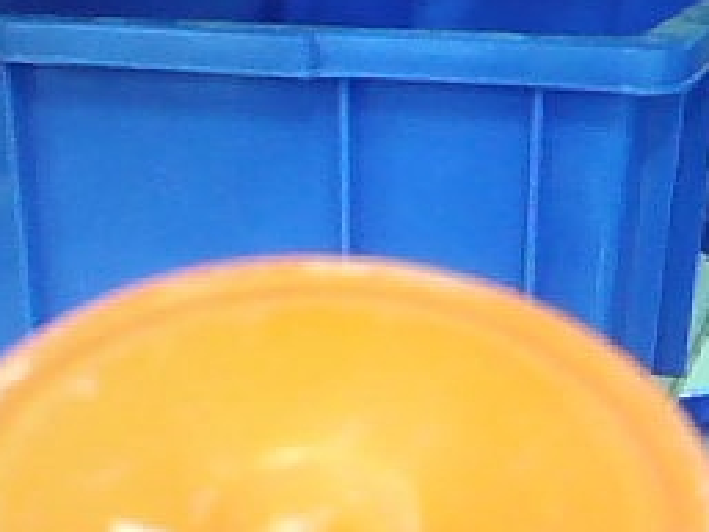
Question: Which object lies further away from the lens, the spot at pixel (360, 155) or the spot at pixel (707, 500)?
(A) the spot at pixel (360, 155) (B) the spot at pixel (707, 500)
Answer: (A) the spot at pixel (360, 155)

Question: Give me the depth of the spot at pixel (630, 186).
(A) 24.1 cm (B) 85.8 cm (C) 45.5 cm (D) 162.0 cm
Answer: (C) 45.5 cm

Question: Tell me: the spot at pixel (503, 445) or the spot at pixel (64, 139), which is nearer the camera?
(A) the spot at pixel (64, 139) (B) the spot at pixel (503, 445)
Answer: (B) the spot at pixel (503, 445)

